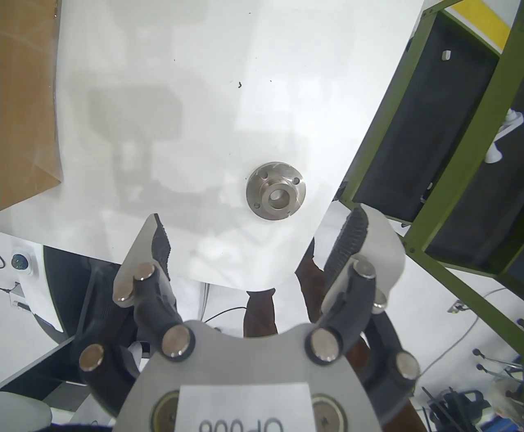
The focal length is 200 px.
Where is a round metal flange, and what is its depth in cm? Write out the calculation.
Pixel: (275, 191)
Edges: (246, 191), (305, 191)
Apparent span = 305 - 246 = 59 px
Physical span ≈ 5.6 cm
Distance = focal length × physical span / apparent span = 200 × 5.6 / 59 = 19.0 cm
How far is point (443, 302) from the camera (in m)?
1.267
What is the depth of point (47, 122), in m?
0.143
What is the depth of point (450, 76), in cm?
56.1
